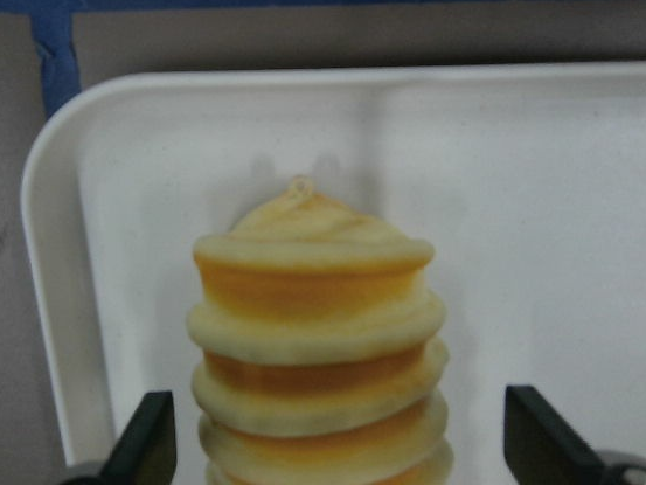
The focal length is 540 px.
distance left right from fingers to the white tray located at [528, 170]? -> 52 mm to the right.
